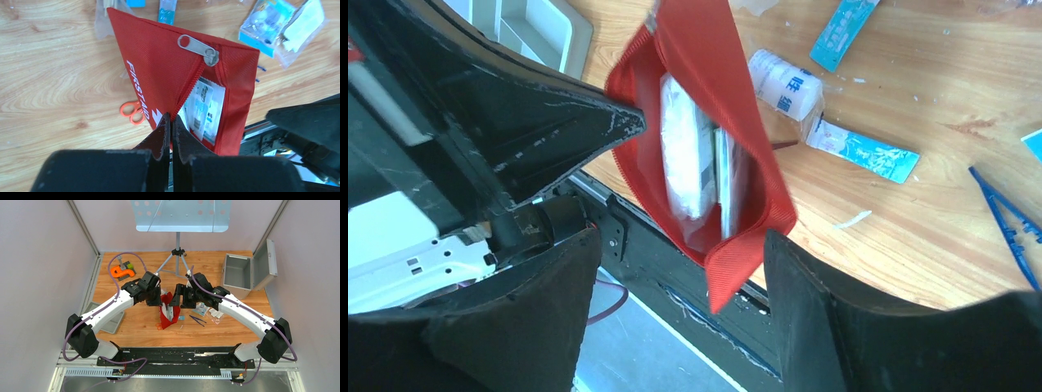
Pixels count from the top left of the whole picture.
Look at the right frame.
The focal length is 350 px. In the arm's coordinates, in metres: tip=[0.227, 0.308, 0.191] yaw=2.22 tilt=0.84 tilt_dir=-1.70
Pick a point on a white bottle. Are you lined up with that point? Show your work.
White bottle: pixel (785, 86)
Going straight down, the gripper lands at: (824, 159)
Offset right in the image ~ -0.023 m
Offset up in the image ~ 0.056 m
Image right, in the arm's axes = (cos(yaw), sin(yaw)) = (cos(2.22), sin(2.22)) = (-0.605, 0.797)
Image up, in the arm's axes = (-sin(yaw), cos(yaw)) = (-0.797, -0.605)
Move = offset right * image right + offset up * image up = -0.023 * (-0.605, 0.797) + 0.056 * (-0.797, -0.605) = (-0.031, -0.052) m
Goal = tip + move = (0.227, 0.308) + (-0.031, -0.052) = (0.196, 0.256) m
Distance to move = sqrt((-0.031)**2 + (-0.052)**2) = 0.061 m
Lined up (within 0.02 m)? 0.061 >= 0.02, so no
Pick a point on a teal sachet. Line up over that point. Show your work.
Teal sachet: pixel (863, 150)
Going straight down, the gripper lands at: (824, 159)
Offset right in the image ~ 0.029 m
Offset up in the image ~ 0.012 m
Image right, in the arm's axes = (cos(yaw), sin(yaw)) = (cos(2.22), sin(2.22)) = (-0.605, 0.797)
Image up, in the arm's axes = (-sin(yaw), cos(yaw)) = (-0.797, -0.605)
Move = offset right * image right + offset up * image up = 0.029 * (-0.605, 0.797) + 0.012 * (-0.797, -0.605) = (-0.027, 0.016) m
Goal = tip + move = (0.227, 0.308) + (-0.027, 0.016) = (0.200, 0.324) m
Distance to move = sqrt((-0.027)**2 + 0.016**2) = 0.031 m
Lined up before moving (within 0.02 m)? 0.031 >= 0.02, so no
